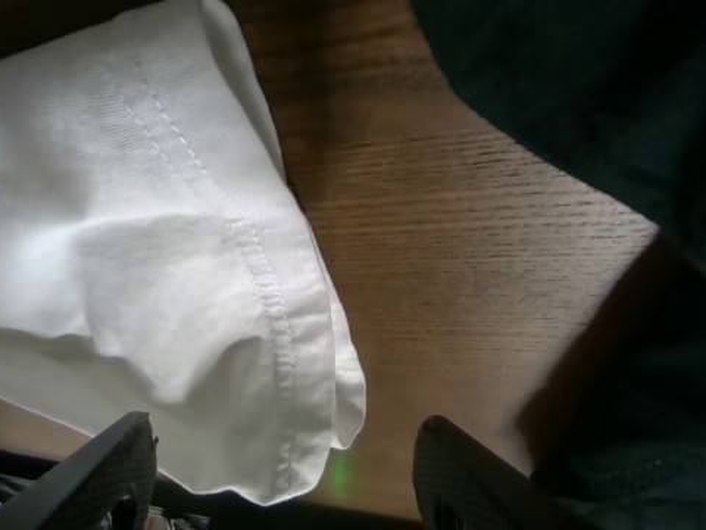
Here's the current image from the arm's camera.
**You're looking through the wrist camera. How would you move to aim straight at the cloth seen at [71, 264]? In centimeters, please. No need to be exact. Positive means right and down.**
-6, -2

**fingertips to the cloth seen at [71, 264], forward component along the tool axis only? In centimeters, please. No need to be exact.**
5

